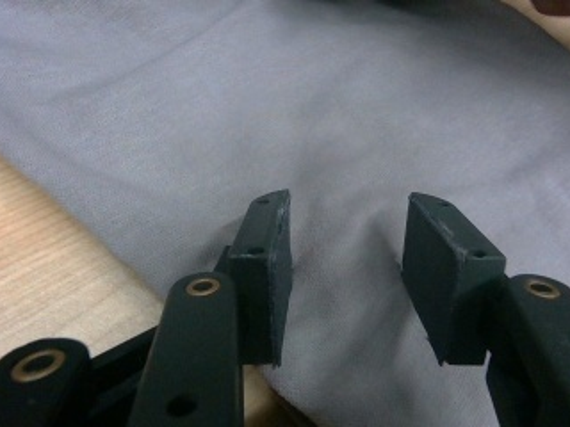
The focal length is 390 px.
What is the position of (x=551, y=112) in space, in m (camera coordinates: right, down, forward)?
(0.109, -0.041, 0.149)

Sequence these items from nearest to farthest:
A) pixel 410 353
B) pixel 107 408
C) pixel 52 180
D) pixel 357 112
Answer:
pixel 107 408
pixel 410 353
pixel 52 180
pixel 357 112

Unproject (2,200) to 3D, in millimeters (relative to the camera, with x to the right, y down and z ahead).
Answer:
(-80, -4, 115)

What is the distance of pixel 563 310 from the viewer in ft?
0.20

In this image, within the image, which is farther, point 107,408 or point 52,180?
point 52,180

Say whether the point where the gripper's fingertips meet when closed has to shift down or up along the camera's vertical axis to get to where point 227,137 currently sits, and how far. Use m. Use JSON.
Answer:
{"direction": "up", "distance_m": 0.032}

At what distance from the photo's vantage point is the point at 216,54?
0.480ft

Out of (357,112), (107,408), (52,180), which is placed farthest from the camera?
(357,112)

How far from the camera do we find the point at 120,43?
14.5 centimetres

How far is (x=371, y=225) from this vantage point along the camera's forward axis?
10.3cm

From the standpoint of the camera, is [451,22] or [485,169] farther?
[451,22]

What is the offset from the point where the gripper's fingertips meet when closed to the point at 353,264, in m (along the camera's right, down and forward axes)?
(0.002, 0.008, 0.000)

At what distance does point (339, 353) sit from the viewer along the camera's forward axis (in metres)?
0.10

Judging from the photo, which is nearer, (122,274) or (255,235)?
(255,235)

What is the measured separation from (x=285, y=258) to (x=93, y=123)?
83 mm

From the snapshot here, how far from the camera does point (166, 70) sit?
0.14 metres

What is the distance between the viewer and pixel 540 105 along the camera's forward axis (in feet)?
0.49

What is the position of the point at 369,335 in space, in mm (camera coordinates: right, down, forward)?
(23, 33, 102)

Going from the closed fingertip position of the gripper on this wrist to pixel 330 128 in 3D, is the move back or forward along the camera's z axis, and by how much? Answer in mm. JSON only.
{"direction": "forward", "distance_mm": 23}

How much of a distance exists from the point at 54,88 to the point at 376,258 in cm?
11.9

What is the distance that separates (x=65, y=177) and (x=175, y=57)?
0.06m

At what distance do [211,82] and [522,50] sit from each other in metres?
0.14

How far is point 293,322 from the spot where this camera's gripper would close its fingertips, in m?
0.03

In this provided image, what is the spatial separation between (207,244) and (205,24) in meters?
0.10

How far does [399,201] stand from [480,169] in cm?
4.4

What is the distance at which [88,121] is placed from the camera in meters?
0.13

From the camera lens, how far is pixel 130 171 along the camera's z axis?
0.12 meters
